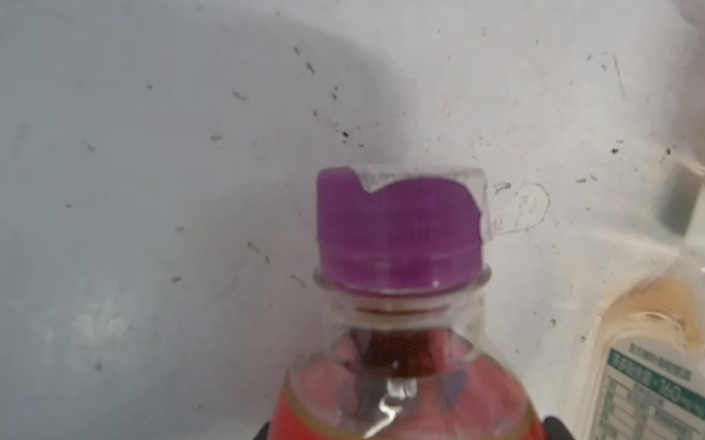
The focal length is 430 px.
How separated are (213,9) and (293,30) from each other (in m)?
0.016

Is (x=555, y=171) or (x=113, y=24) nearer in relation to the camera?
(x=113, y=24)

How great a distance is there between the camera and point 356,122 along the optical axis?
0.103 meters

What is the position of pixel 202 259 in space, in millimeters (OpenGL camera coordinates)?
(-33, -8, -104)

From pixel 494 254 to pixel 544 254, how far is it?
0.055 feet

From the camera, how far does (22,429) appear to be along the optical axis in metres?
0.105

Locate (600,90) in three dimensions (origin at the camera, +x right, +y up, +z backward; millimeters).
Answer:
(70, 34, -113)

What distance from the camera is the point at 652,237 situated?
0.413ft

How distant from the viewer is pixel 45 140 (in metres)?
0.094

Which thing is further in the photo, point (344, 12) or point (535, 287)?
point (535, 287)

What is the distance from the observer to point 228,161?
0.100 m

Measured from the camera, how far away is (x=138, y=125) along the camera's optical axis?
96 millimetres

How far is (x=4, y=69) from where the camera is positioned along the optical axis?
9.0 centimetres

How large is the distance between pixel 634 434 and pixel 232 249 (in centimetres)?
10.6

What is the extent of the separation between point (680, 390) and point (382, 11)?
0.108 metres

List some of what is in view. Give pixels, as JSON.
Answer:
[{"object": "red-labelled bottle", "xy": [403, 387]}]

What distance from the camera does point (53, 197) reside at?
9.6 cm

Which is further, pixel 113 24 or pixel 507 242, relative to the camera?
pixel 507 242
